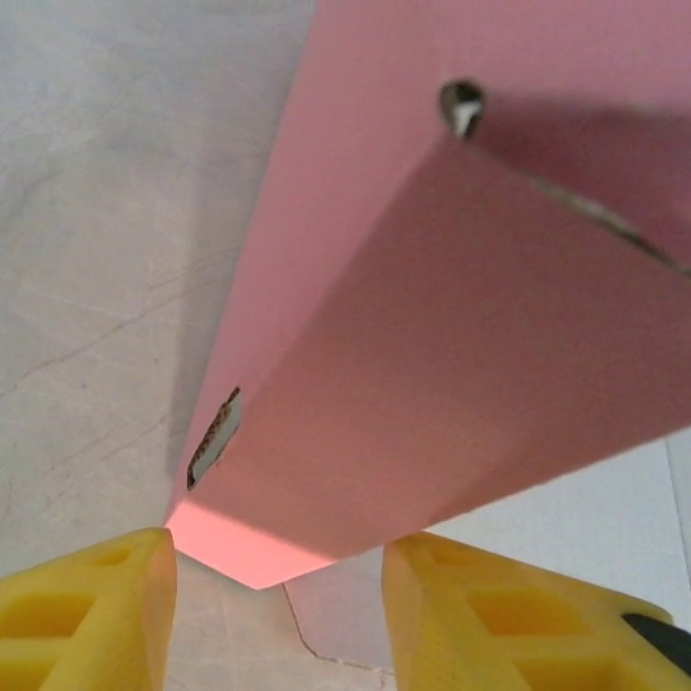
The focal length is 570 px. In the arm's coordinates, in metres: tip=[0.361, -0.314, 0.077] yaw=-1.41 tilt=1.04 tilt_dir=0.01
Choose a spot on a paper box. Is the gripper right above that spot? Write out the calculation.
Paper box: pixel (452, 331)
Going straight down, the gripper lands at: (222, 607)
Gap right in the picture ≈ 0.000 m
Gap up in the picture ≈ 0.008 m
Picture right, in the arm's axes = (cos(yaw), sin(yaw)) = (cos(-1.41), sin(-1.41)) = (0.160, -0.987)
Picture up, in the arm's axes = (-sin(yaw), cos(yaw)) = (0.987, 0.160)
Move = gap right · picture right + gap up · picture up = 0.000 · (0.160, -0.987) + 0.008 · (0.987, 0.160) = (0.008, 0.001) m
Target = tip + move = (0.361, -0.314) + (0.008, 0.001) = (0.369, -0.313) m
Distance to move = √(0.008² + 0.001²) = 0.008 m
Lined up (within 0.02 m)? 0.008 < 0.02, so yes
